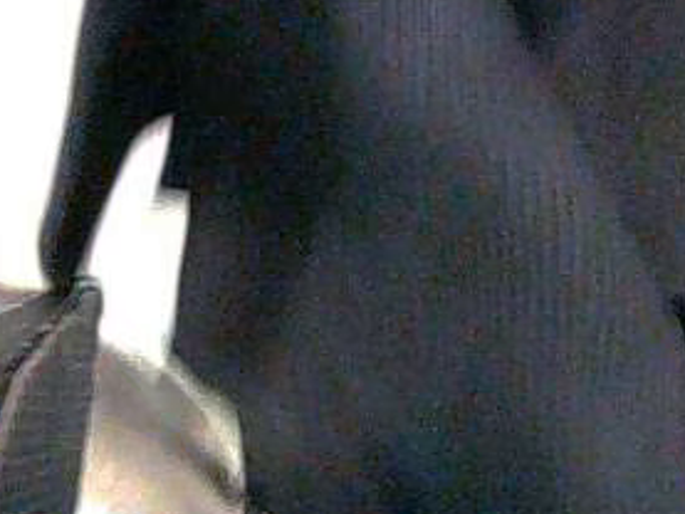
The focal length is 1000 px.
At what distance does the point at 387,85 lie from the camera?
93 millimetres

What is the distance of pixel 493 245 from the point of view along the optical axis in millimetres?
96

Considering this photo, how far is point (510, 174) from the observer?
9.5 centimetres

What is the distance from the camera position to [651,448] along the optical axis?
0.315 ft

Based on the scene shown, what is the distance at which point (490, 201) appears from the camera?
9.5 cm

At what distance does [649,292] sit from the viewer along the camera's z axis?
10.1 centimetres

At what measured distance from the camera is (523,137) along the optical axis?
0.314ft

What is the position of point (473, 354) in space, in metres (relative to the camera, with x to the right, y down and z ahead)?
(0.013, 0.009, 0.099)

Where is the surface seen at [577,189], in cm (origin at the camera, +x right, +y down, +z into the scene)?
(2.3, -0.7, 9.8)

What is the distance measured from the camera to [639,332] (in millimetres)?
98

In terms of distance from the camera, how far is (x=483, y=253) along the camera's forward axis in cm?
9.6

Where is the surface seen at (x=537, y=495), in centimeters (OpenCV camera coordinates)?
(1.9, 2.3, 9.8)
